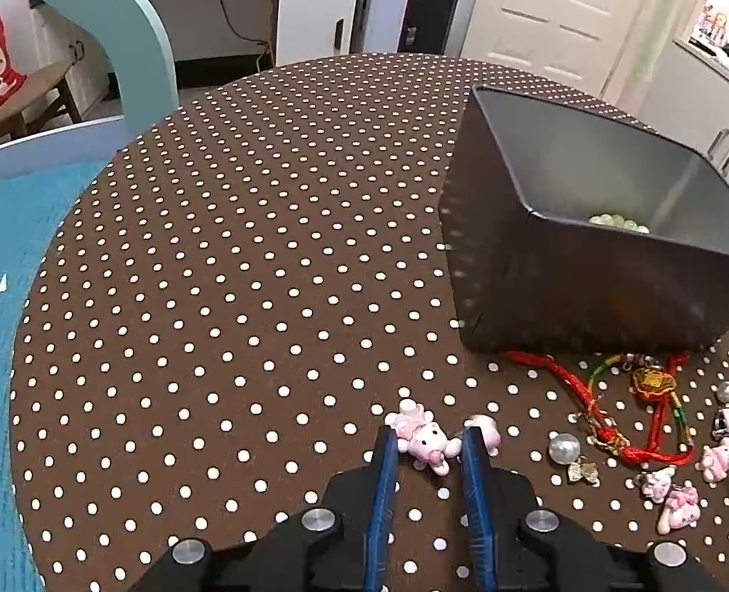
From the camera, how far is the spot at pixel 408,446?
Roughly 130 mm.
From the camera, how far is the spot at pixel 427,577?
Roughly 106 mm.
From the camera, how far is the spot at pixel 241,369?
Roughly 148 mm.
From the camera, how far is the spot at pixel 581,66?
Roughly 1826 mm.
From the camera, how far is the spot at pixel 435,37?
Roughly 1463 mm.
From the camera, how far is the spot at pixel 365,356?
Roughly 156 mm.
